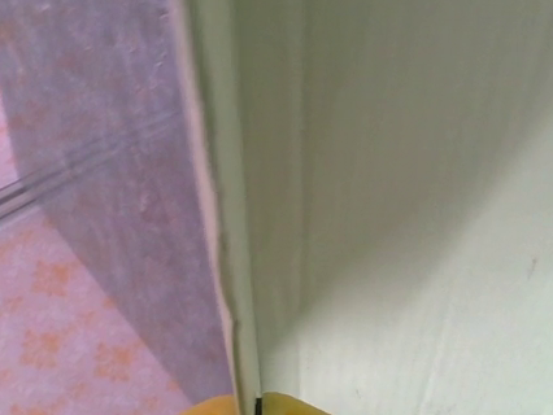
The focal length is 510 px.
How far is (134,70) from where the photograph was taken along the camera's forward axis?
27.5 centimetres

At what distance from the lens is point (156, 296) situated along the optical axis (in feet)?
1.52

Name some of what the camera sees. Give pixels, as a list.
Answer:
- upright green wall (460,182)

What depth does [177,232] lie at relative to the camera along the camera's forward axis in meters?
0.35

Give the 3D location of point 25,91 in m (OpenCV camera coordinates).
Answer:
(-0.216, -0.100, 0.431)

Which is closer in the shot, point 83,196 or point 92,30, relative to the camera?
point 92,30

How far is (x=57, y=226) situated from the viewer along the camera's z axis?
24.20 inches

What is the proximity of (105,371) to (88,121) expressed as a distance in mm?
402

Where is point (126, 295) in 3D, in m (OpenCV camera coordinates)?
(-0.164, 0.096, 0.544)

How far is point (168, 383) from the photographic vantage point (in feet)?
2.17

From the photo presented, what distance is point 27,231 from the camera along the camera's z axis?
0.69 meters

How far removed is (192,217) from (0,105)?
0.33 metres

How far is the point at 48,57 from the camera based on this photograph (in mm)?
355

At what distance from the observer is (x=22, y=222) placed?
68.8 centimetres

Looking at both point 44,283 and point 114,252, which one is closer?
point 114,252

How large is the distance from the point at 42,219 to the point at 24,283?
0.308 feet

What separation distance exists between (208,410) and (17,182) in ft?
2.26

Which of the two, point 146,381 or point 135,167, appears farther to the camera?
point 146,381
